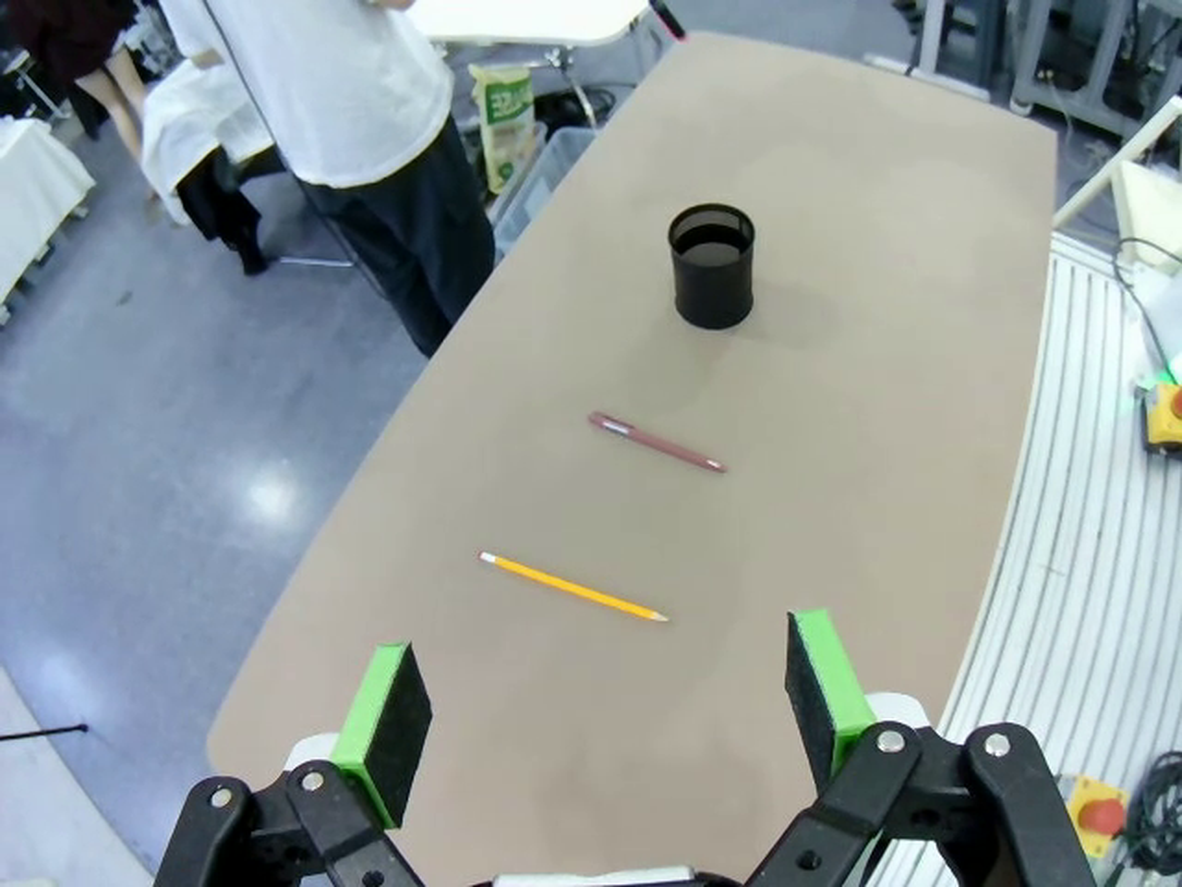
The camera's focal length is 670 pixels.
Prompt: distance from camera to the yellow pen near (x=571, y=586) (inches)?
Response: around 22.9 inches

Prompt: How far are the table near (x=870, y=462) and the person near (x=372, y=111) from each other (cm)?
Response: around 91.3 centimetres

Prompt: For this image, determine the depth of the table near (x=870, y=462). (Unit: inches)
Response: around 23.0 inches

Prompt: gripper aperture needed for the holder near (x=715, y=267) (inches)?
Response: around 3.0 inches

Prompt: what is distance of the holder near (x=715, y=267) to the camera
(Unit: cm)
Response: around 58.5 centimetres

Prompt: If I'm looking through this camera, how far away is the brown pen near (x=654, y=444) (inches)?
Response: around 24.7 inches

